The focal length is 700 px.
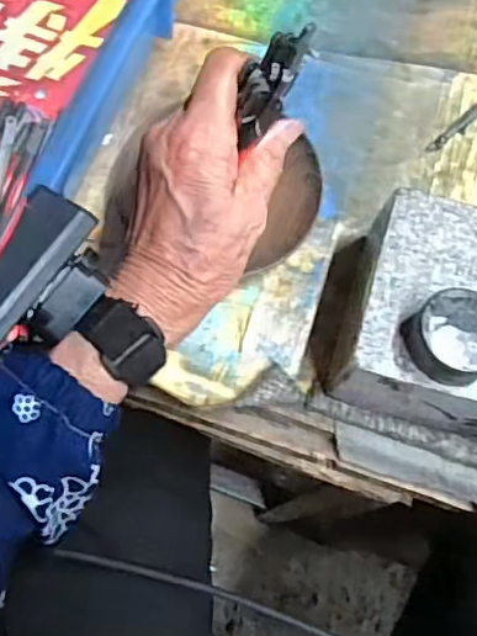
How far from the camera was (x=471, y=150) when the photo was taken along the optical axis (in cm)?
42.4

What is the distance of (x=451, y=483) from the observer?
0.367m

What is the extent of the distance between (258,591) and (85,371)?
62.7 cm

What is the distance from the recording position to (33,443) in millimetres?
263

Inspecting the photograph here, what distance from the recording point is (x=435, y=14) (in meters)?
0.460

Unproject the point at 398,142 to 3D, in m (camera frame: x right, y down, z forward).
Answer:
(0.098, -0.109, 0.428)

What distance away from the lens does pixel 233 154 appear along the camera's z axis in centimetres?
29.5

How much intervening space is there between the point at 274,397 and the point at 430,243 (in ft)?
0.348

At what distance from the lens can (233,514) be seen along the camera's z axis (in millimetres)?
837

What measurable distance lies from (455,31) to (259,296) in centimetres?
23.1

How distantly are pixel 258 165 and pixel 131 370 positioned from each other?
0.106 m

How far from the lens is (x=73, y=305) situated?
0.273m

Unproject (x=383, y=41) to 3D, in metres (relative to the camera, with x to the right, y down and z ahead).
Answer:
(0.095, -0.183, 0.454)

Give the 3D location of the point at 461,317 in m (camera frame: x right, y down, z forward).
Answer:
(0.093, -0.001, 0.302)

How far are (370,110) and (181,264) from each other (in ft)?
0.682

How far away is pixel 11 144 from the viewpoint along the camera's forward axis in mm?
374

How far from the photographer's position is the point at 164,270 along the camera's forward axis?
294 millimetres
